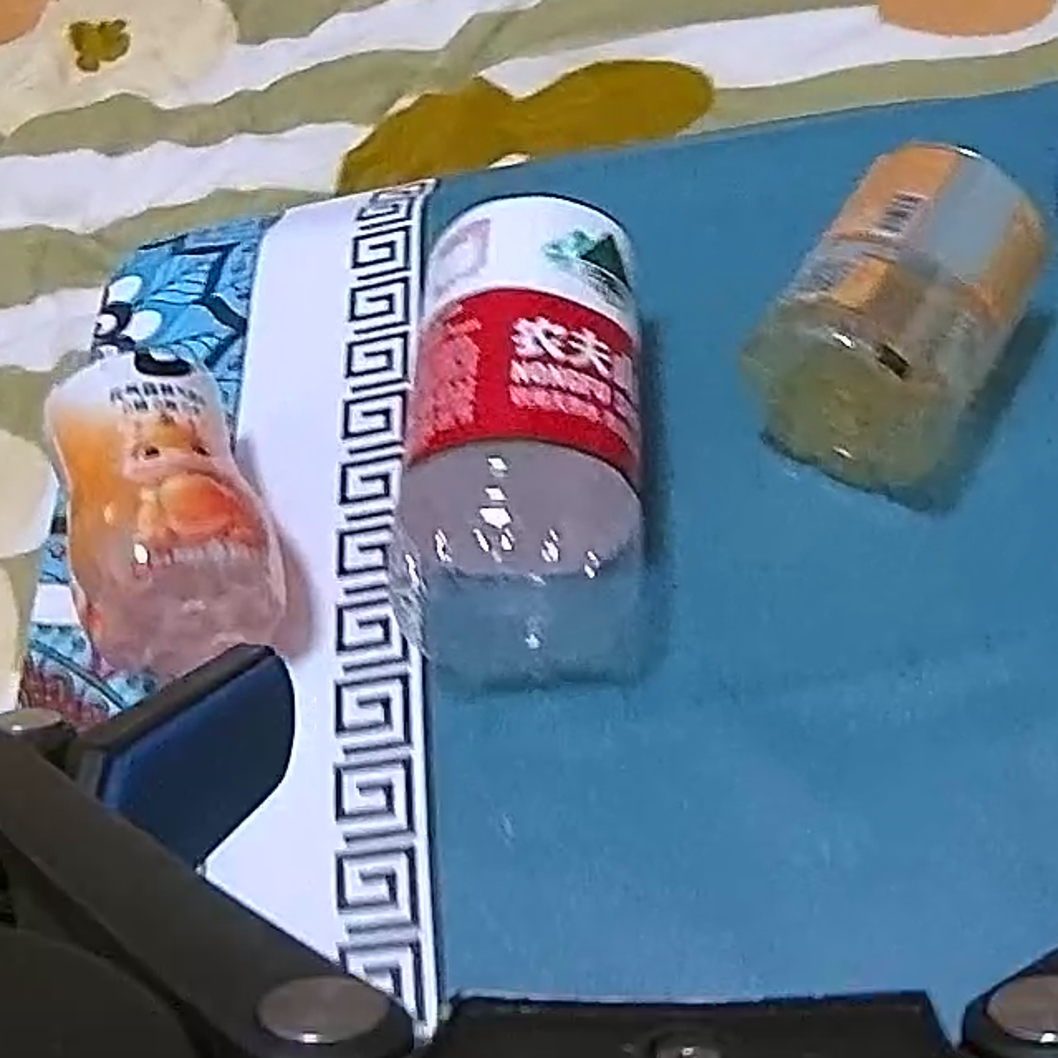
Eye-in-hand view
Q: Ignoring the half of the frame that the yellow-orange cup located at (x=906, y=317) is missing from, which half remains to look at, left or right?
A: right
Q: If the camera photo were rotated 360 degrees, which side of the red-label cup located at (x=533, y=442) would the orange-print cup located at (x=166, y=532) appear on: left or right?
A: left
Q: Is a rightward sweep from the image centre the one that risks meeting the yellow-orange cup located at (x=906, y=317)?
A: yes
Q: Assuming grippers parked at each side edge of the image and the closer one picks things up, will the right gripper pick up the orange-print cup located at (x=166, y=532)?
A: no
Q: Scanning the photo from top to bottom, which of the yellow-orange cup located at (x=906, y=317) or the orange-print cup located at (x=166, y=532) would you reach last?
A: the orange-print cup
